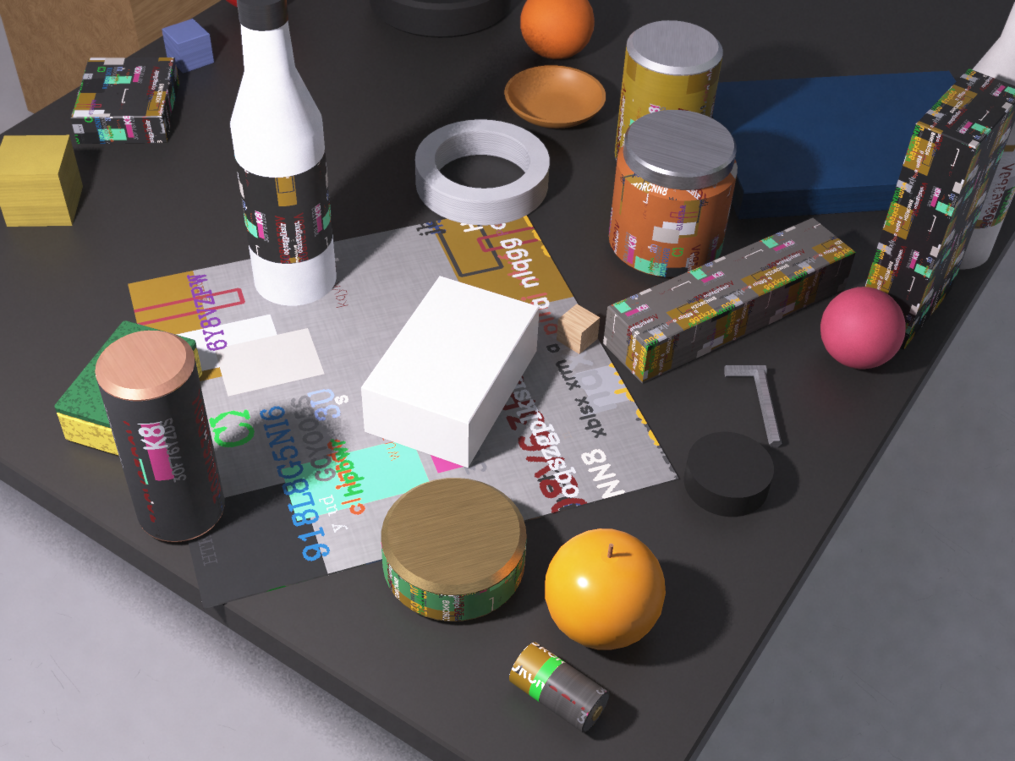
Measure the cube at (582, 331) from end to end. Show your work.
True span ≈ 3.0 cm
Endpoints: (560, 317), (595, 339)
Span in pixels = √((595 - 560)² + (339 - 317)²) = 41 px
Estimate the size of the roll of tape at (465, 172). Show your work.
True span ≈ 10.4 cm
Endpoints: (415, 172), (548, 172)
Span in pixels = 548 - 415 = 133 px
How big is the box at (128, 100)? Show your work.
True span ≈ 7.9 cm
Endpoints: (76, 100), (175, 100)
Span in pixels = 175 - 76 = 99 px
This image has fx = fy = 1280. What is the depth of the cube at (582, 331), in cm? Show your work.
Depth = focal length · true span / span in pixels = 1280 · 3.0 / 41 = 93.7 cm
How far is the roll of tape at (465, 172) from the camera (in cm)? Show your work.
Depth = focal length · true span / span in pixels = 1280 · 10.4 / 133 = 100.1 cm
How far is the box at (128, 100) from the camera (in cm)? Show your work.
Depth = focal length · true span / span in pixels = 1280 · 7.9 / 99 = 102.1 cm
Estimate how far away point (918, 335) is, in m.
0.922
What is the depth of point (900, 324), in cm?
86.4
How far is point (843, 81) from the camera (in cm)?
109.8
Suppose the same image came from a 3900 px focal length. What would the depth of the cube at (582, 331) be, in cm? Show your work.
Depth = focal length · true span / span in pixels = 3900 · 3.0 / 41 = 285.4 cm
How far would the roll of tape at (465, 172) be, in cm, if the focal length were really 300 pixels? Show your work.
Depth = focal length · true span / span in pixels = 300 · 10.4 / 133 = 23.5 cm
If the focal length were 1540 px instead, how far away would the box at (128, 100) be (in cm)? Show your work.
Depth = focal length · true span / span in pixels = 1540 · 7.9 / 99 = 122.9 cm
